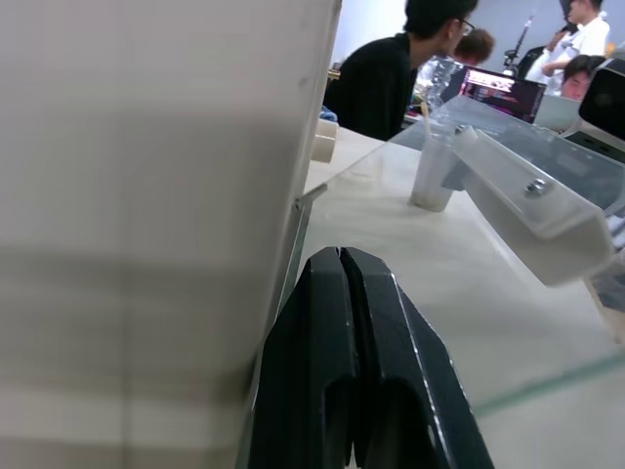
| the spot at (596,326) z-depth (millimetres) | 314 |
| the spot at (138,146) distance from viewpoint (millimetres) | 62 |
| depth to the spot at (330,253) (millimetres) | 82 |
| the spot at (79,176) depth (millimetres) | 62 |
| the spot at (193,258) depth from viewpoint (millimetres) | 69 |
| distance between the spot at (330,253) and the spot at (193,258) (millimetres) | 28 |
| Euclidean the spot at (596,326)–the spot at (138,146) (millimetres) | 375 |
